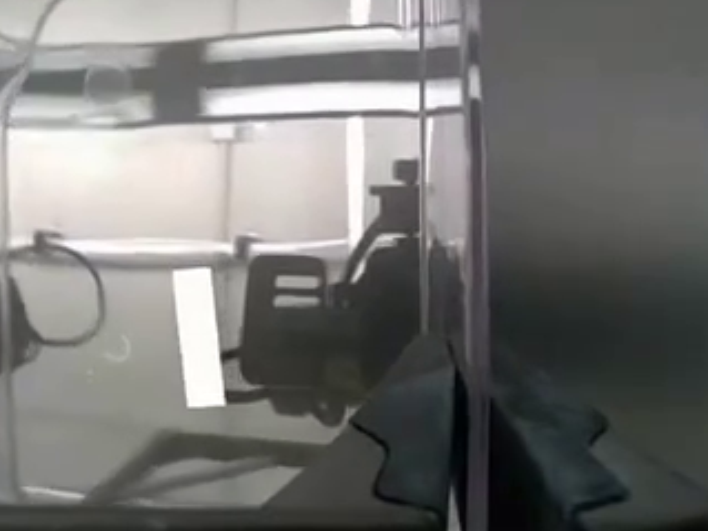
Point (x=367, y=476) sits 0.064m from the camera.
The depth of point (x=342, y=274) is 0.173m.
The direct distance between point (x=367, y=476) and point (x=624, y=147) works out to 0.129m.
